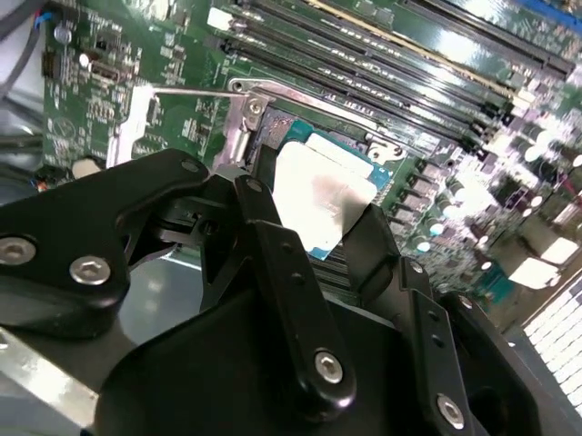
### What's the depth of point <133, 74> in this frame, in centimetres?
18.5 cm

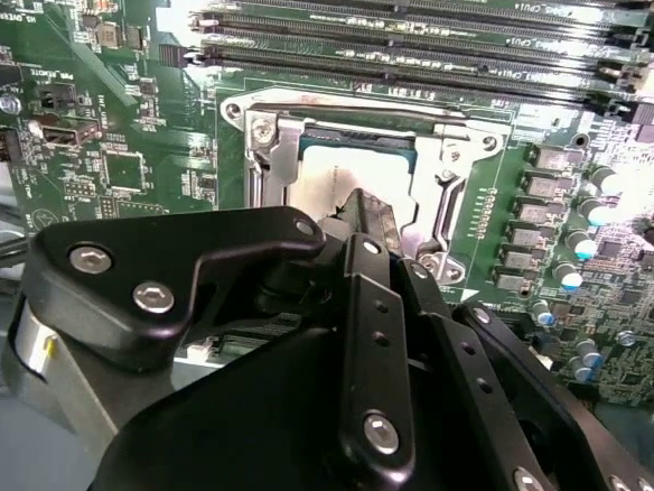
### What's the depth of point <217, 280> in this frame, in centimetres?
9.1 cm

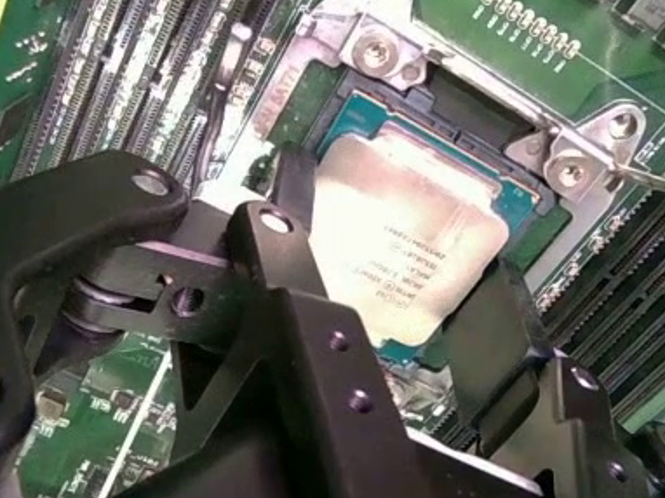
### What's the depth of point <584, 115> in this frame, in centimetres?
14.1 cm

